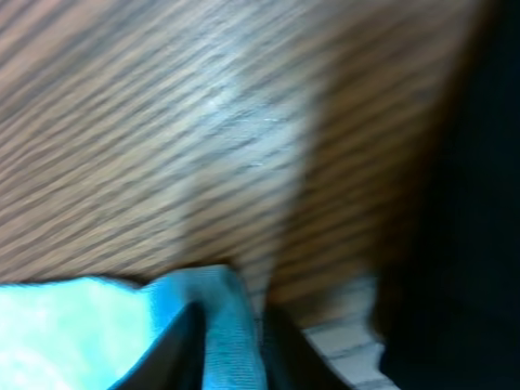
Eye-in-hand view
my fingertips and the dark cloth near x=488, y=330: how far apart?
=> 0.058 m.
